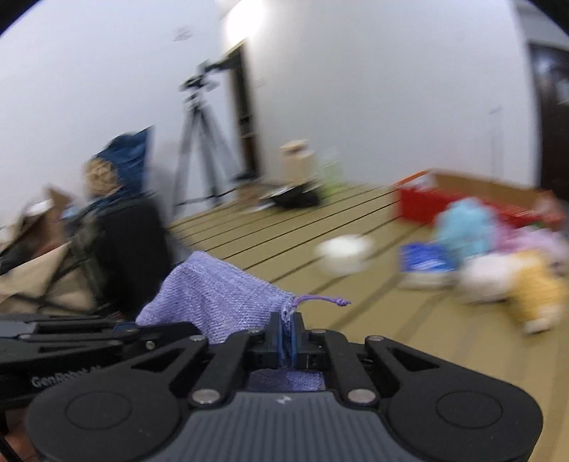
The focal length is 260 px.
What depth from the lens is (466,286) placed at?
0.237 meters

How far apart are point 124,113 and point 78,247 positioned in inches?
29.38

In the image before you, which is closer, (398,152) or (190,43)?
(190,43)

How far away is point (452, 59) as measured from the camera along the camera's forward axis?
100.3 cm

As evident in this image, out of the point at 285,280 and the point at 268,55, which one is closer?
the point at 285,280

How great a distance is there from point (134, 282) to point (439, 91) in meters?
1.923

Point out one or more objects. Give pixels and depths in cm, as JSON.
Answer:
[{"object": "bag", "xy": [213, 299], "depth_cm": 15.7}, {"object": "tripod", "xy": [203, 142], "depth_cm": 101.3}]

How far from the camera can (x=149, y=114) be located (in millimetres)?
1046

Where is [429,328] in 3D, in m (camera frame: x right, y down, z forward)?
(0.139, 0.070, 0.222)

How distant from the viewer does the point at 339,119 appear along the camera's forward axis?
6.439 ft

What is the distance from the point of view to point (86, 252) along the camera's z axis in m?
0.671

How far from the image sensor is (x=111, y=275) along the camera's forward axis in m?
0.842

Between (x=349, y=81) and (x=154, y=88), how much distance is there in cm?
144.7

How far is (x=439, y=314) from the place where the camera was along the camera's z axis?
0.236 m

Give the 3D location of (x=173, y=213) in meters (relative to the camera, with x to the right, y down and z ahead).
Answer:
(-0.576, -0.219, 1.271)

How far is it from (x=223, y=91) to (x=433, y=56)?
1.306 m

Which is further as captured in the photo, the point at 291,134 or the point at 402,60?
the point at 291,134

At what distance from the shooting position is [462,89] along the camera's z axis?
1.064 meters
